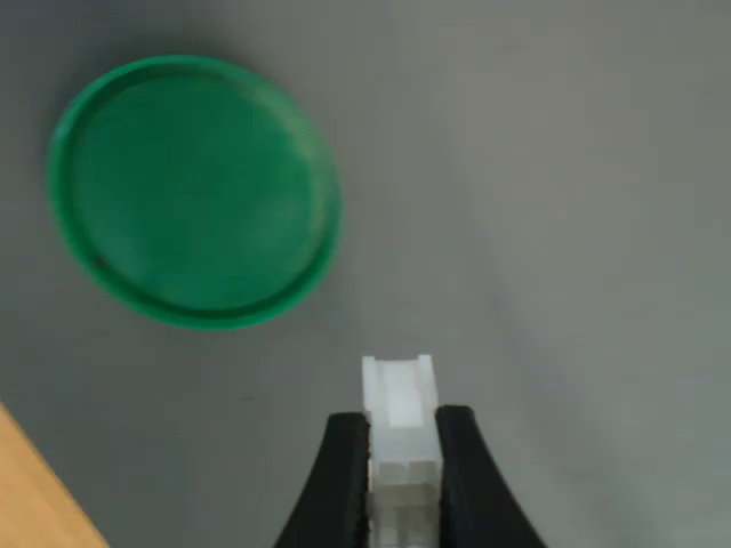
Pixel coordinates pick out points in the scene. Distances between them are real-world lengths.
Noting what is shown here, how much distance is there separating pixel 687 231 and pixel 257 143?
5.61 inches

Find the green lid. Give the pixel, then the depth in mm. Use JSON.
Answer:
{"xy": [194, 187], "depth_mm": 218}

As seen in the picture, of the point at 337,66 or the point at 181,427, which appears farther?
the point at 181,427

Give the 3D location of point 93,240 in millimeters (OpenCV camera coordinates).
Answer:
(-87, -11, 223)

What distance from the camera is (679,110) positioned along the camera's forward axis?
216 millimetres

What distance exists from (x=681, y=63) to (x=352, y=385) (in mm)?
149

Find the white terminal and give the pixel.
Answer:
(400,412)

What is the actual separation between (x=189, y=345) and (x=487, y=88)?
13.0cm

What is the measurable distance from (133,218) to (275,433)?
0.093 metres

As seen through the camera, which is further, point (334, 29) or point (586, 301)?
point (586, 301)

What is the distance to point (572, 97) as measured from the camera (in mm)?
214

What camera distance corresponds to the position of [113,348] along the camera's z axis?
24.0 cm

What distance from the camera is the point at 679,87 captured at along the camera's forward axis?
0.701 feet

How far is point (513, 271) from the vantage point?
0.234 m

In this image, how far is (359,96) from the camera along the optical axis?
0.211 m

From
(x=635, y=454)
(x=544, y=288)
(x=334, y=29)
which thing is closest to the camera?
(x=334, y=29)

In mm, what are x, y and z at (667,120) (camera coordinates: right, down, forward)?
(93, -48, 217)

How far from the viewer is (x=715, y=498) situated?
0.273 meters

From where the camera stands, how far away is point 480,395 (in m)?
0.252
